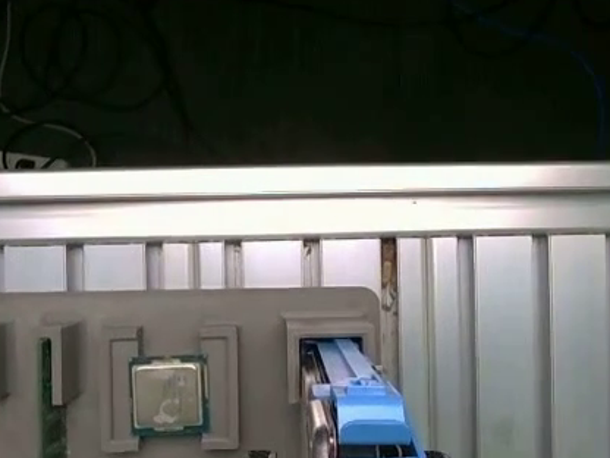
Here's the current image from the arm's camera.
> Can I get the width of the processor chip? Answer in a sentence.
The real-world width of the processor chip is close to 3.6 cm.
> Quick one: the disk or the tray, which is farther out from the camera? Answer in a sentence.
Measured from the camera, the farther of the tray and the disk is the tray.
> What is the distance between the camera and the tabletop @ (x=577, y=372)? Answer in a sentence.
The tabletop sits 30.3 cm from the camera.
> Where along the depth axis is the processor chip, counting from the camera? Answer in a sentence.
From the lens, the processor chip is about 27.3 cm away.
